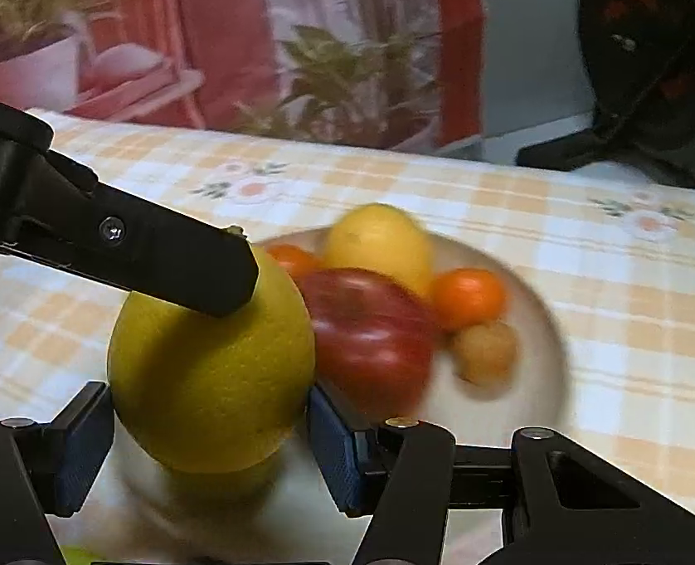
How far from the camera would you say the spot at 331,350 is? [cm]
The spot at 331,350 appears at a camera distance of 22.2 centimeters.
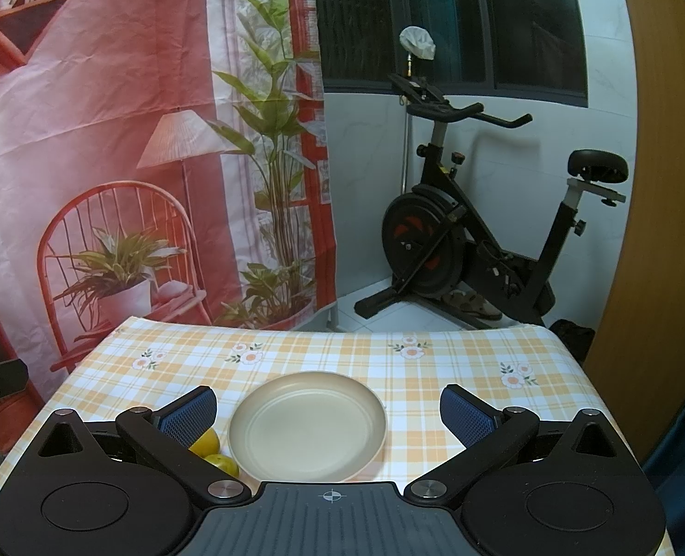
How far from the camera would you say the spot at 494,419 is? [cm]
The spot at 494,419 appears at a camera distance of 9.0 centimeters.
